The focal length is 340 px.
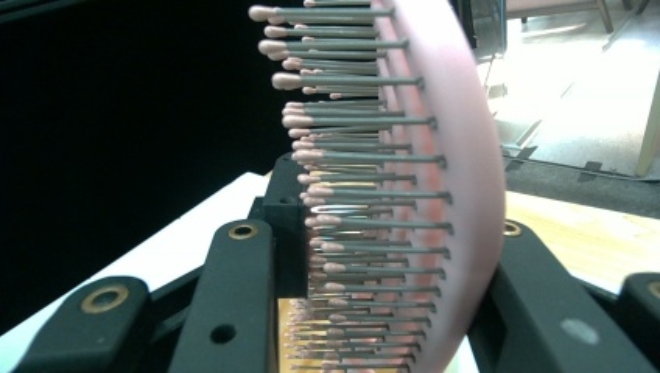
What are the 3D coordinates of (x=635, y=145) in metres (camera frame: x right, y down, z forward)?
(1.248, -0.172, 1.363)

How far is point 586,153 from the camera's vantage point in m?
1.418

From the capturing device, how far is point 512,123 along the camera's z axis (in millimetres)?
1794

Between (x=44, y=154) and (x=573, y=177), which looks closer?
(x=44, y=154)

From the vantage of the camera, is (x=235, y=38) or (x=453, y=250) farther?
(x=235, y=38)

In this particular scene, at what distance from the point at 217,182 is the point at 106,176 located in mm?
312

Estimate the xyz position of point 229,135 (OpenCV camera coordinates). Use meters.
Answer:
(-0.325, -0.169, 1.104)

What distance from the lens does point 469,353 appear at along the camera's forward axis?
0.704 ft

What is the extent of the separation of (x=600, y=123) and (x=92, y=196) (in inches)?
80.95

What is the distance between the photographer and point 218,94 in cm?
104.7

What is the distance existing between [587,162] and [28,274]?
1957mm

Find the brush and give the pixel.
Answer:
[436, 193]

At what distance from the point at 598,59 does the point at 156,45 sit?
2.516 m

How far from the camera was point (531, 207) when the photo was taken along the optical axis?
0.328 meters

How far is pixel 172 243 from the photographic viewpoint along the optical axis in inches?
16.79

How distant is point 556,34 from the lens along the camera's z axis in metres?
2.703

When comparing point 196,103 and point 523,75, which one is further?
point 523,75

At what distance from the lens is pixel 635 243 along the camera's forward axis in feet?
0.859
